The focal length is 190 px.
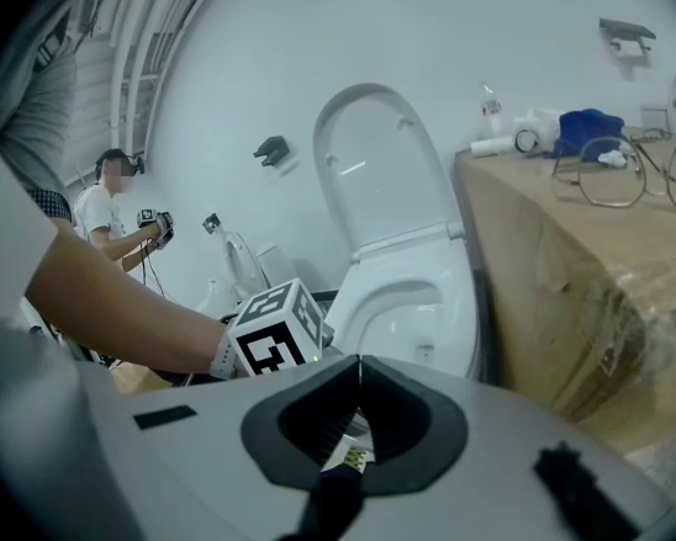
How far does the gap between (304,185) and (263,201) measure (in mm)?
385

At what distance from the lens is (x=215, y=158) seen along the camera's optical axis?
115.5 cm

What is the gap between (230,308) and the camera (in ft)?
6.105

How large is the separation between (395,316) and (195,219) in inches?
89.57

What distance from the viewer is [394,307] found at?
57.9 cm

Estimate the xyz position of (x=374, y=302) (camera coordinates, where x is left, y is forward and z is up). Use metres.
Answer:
(-0.111, 0.564, -0.100)

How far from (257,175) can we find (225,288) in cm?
132.0

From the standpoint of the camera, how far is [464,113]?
0.451 m

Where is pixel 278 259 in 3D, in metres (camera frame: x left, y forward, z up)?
(0.367, 1.131, 0.066)

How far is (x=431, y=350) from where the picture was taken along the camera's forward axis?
1.781ft

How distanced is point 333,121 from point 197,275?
7.716 feet

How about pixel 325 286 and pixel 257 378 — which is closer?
pixel 257 378

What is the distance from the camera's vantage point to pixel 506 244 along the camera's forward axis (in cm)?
16.5

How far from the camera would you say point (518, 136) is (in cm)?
19.5

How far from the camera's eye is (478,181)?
255mm

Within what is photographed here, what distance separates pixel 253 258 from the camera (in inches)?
41.28

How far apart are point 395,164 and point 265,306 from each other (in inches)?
20.30

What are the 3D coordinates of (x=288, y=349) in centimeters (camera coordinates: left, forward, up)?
(4.2, 14.9, -6.5)

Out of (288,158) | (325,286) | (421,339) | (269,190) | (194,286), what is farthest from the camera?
(194,286)

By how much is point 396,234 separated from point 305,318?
1.586ft

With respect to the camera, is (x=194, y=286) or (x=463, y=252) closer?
(x=463, y=252)

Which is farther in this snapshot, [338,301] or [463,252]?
[338,301]

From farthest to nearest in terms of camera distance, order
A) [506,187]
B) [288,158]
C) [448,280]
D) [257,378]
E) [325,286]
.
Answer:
[325,286], [288,158], [448,280], [506,187], [257,378]
